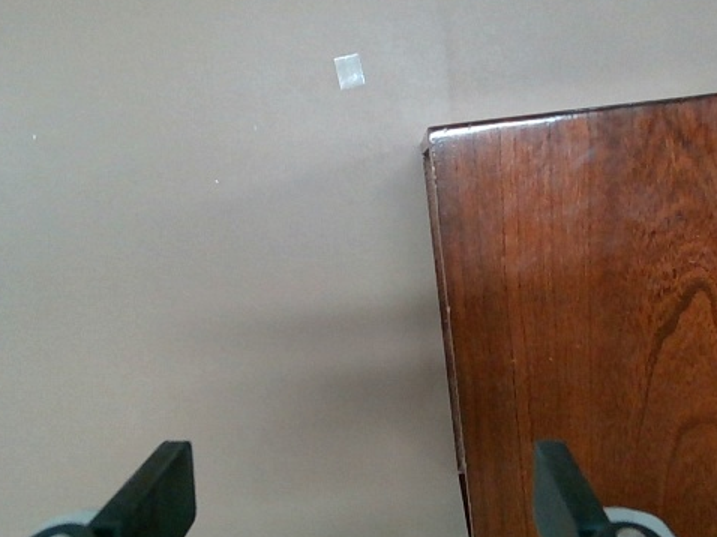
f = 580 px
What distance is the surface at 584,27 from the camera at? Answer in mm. 523 millimetres.
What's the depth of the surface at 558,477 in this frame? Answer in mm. 129 millimetres.
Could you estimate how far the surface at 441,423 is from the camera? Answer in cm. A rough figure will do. 60 centimetres.
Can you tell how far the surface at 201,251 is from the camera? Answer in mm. 585 millimetres.
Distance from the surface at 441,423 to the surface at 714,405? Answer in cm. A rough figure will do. 28 centimetres.
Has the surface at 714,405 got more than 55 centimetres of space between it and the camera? No.
